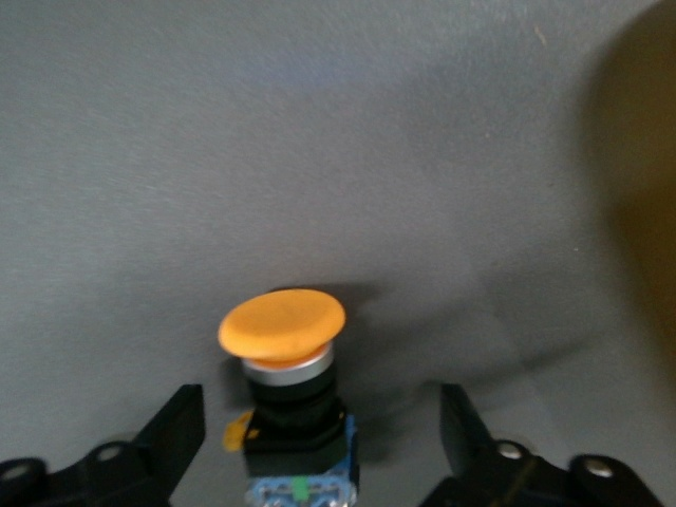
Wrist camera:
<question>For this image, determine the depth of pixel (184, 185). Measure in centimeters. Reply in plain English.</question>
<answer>Looking through the camera, pixel (184, 185) is about 13.7 centimeters away.</answer>
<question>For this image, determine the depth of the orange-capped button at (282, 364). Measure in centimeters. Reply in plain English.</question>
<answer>The camera is separated from the orange-capped button at (282, 364) by 12.0 centimeters.</answer>
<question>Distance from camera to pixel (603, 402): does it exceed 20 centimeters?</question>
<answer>No</answer>
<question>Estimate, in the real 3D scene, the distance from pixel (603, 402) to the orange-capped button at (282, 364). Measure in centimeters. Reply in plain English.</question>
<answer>Straight-line distance, pixel (603, 402) to the orange-capped button at (282, 364): 12.3 centimeters.</answer>
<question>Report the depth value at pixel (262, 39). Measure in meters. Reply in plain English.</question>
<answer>The range from the camera to pixel (262, 39) is 0.125 meters.</answer>
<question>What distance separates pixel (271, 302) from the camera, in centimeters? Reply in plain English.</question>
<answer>Pixel (271, 302) sits 13.4 centimeters from the camera.</answer>
